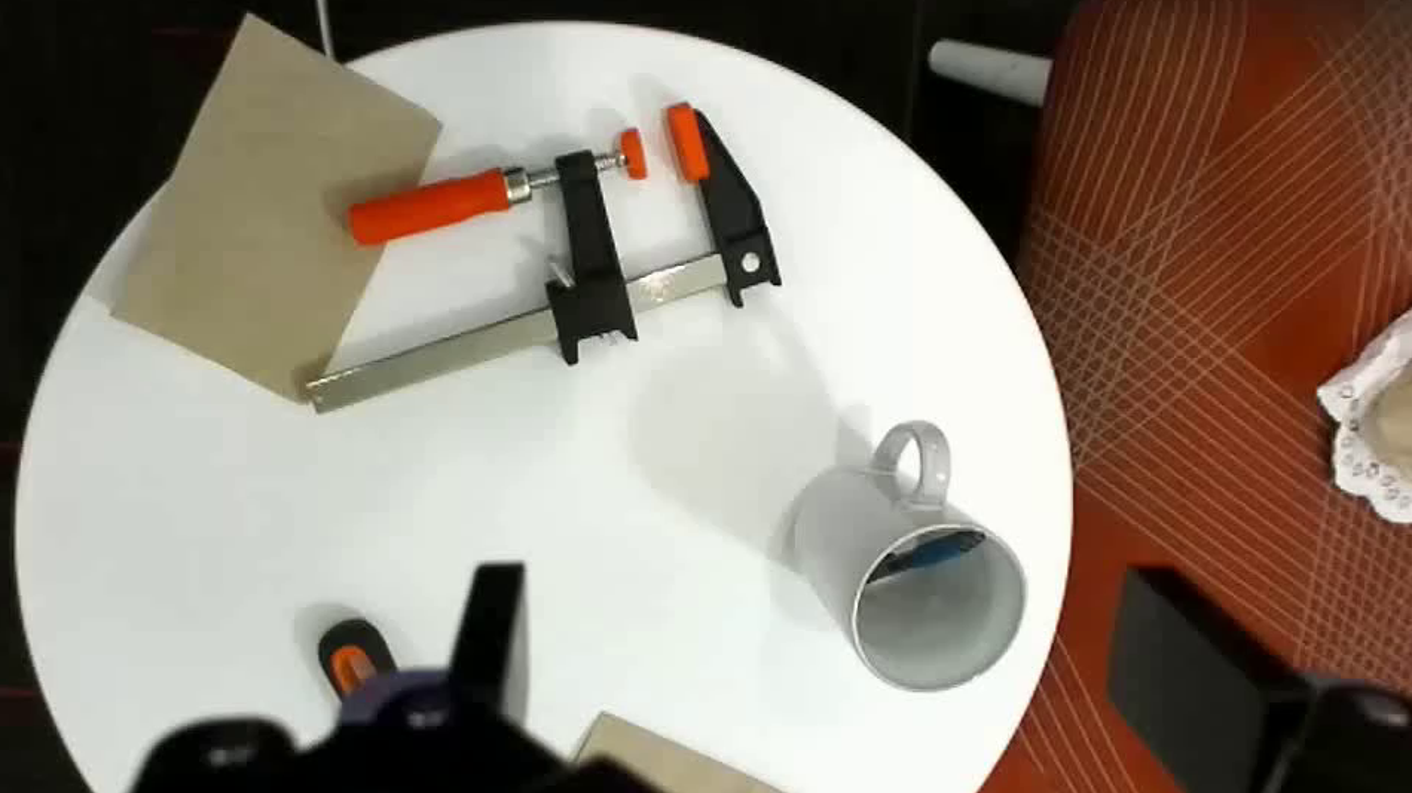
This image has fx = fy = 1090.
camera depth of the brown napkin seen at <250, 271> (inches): 21.9
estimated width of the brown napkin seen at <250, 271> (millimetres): 105
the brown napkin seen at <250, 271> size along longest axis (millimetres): 162
